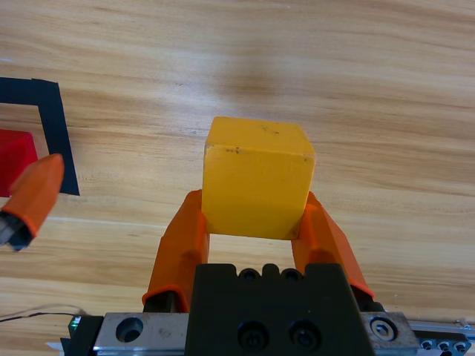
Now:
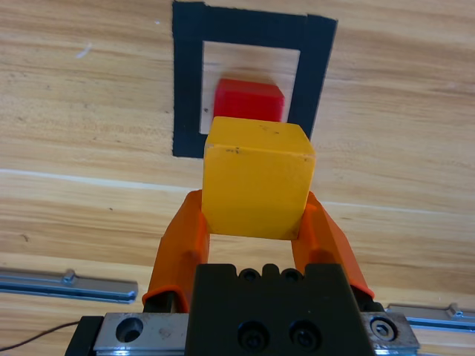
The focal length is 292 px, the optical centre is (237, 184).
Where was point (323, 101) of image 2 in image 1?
[73, 144]
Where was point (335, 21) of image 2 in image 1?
[56, 84]
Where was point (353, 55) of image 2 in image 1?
[82, 108]
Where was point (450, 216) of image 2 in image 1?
hidden
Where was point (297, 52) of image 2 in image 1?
[36, 107]
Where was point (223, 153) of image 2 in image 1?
moved
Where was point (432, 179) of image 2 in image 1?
hidden
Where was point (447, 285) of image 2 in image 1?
hidden
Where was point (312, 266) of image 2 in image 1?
on the gripper
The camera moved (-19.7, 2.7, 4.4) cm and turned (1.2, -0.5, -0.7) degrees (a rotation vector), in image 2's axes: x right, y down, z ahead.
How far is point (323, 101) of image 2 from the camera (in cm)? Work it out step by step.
In image 1: (73, 144)
Lens distortion: small
Corrected for the turn = (73, 144) rotated by (-1.2, 0.5, 0.7) degrees = (77, 148)
Shift in x = 77 - 323 = -246 px
Pixels from centre = 77 - 237 = -160 px
Depth = (focal length * move right - pixels from centre * move ahead) / shift = (292 * (-19.7) - (-160) * 4.4) / (-246) = (-5752.4 - (-704)) / (-246) = -5048.4 / (-246) = 20.5 cm
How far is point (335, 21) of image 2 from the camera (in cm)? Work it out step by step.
In image 1: (56, 84)
Lens distortion: small
Corrected for the turn = (56, 84) rotated by (-1.2, 0.5, 0.7) degrees = (62, 89)
Shift in x = 62 - 335 = -273 px
Pixels from centre = 62 - 237 = -175 px
Depth = (focal length * move right - pixels from centre * move ahead) / shift = (292 * (-19.7) - (-175) * 4.4) / (-273) = (-5752.4 - (-770)) / (-273) = -4982.4 / (-273) = 18.3 cm
